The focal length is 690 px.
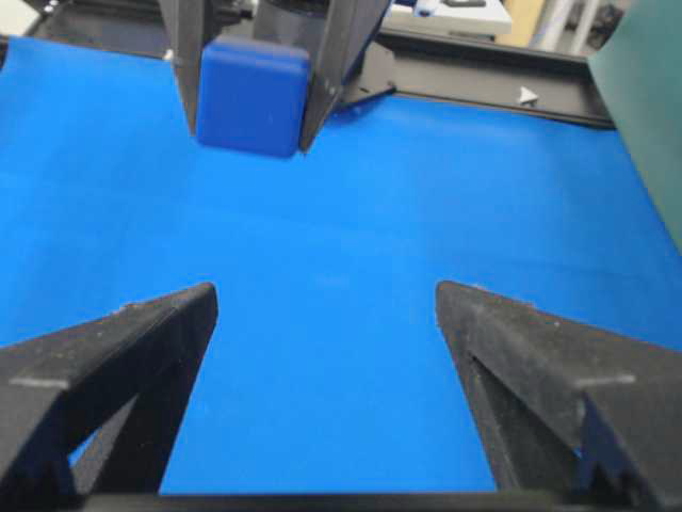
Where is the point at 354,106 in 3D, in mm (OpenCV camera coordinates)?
(20, -167, 726)

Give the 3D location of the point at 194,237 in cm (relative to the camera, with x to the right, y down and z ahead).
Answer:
(-11.2, -2.3, 55.0)

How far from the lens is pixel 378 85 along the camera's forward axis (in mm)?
749

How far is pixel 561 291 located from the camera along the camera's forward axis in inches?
22.52

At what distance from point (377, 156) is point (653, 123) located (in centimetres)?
30.4

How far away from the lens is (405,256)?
573mm

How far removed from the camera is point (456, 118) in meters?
0.76

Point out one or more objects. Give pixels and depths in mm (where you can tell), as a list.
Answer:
- blue block (253, 95)
- dark frame rail (480, 90): 821 mm

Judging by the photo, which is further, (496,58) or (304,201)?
(496,58)

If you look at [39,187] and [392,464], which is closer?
[392,464]

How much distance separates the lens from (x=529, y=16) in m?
2.50

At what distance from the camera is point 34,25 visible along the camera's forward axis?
0.79 m

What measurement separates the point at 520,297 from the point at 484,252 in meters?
0.06

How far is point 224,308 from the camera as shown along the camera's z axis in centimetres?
49.8

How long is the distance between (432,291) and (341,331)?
90 mm

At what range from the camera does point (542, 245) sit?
61.4 cm

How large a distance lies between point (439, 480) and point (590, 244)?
0.995 feet
